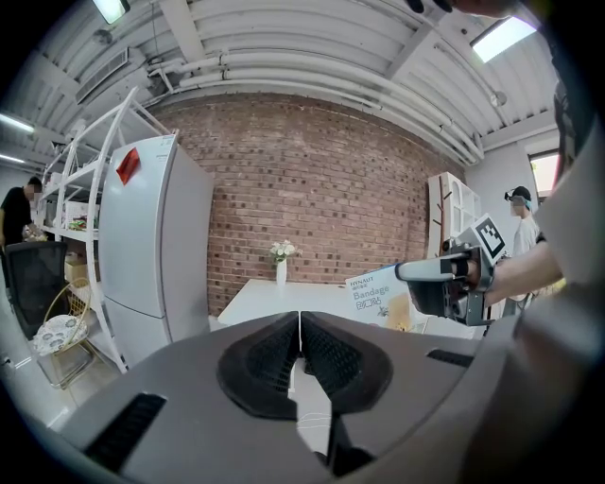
Relative to the camera, is the spot at pixel (245,118) farther off than the spot at pixel (431,214)?

no

Which of the spot at pixel (226,335) and the spot at pixel (218,130) is at the greater distance from the camera?

spot at pixel (218,130)

Where along the depth axis is the spot at pixel (198,227), counting from the camera in m? Digits only.

0.848

How far does the spot at pixel (218,130) sit from the spot at pixel (198,227) in m? Digits only.

0.960

Tell me the distance from the viewpoint to the spot at pixel (266,113). In m, please. Digits only.

1.072

From the camera, how far is the spot at pixel (292,118) in m? Digits only.

1.105

Any idea how far the spot at pixel (431,214) is from the spot at pixel (266,113) in m? Digits only.

2.040

